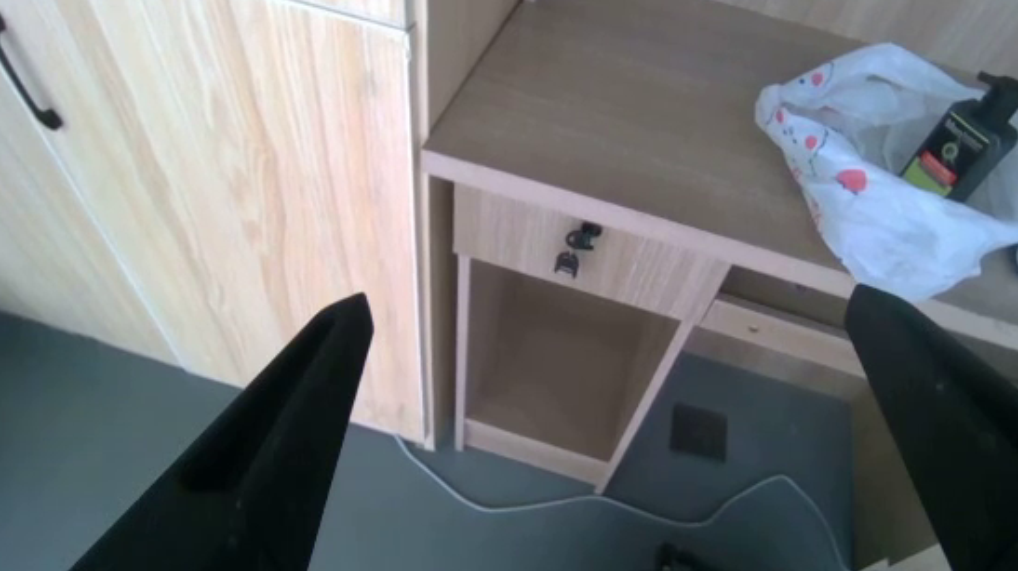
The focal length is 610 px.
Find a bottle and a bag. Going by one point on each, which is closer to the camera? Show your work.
Bottle: pixel (972, 138), depth ≈ 58.4 cm
Bag: pixel (918, 253), depth ≈ 52.4 cm
Depths: 52.4 < 58.4
Closer: bag
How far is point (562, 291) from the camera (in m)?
1.223
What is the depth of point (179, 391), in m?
1.097
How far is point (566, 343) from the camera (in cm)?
115.2
